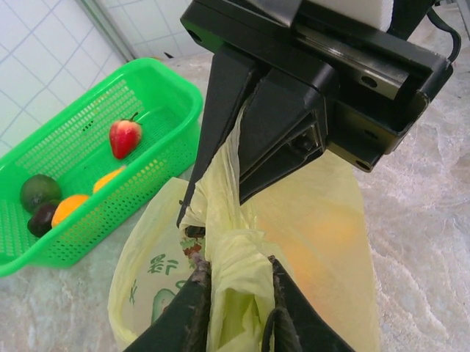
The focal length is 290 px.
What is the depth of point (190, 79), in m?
0.617
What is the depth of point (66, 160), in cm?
55.2
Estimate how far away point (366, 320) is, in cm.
27.1
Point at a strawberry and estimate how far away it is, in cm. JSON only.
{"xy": [125, 138], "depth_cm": 50.8}
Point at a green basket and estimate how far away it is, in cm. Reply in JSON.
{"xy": [175, 92], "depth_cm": 47.6}
